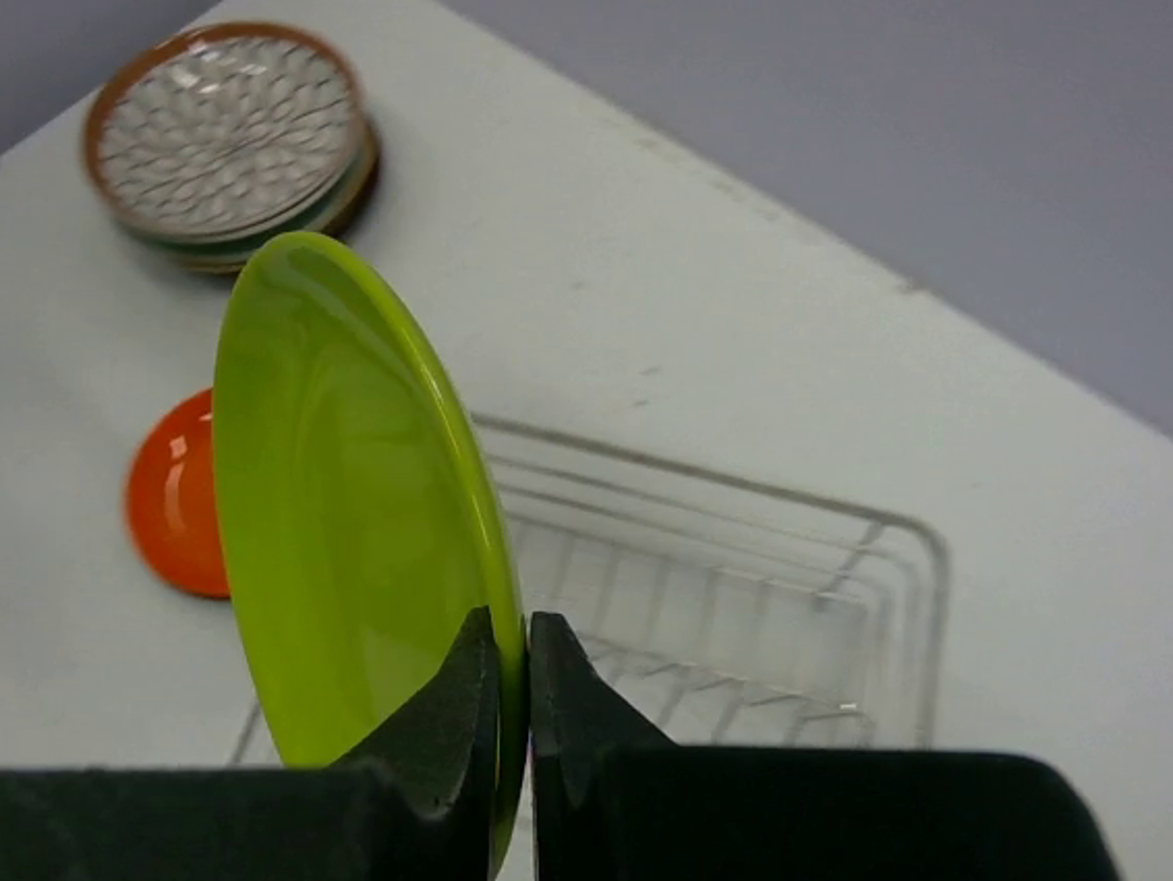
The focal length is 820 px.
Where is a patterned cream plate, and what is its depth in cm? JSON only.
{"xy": [233, 123], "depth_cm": 61.5}
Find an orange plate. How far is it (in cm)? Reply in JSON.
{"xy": [168, 492], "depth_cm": 53.8}
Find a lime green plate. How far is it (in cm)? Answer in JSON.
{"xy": [357, 506], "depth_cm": 20.5}
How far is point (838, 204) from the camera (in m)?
0.589
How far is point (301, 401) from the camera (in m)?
0.209
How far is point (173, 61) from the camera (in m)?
0.616
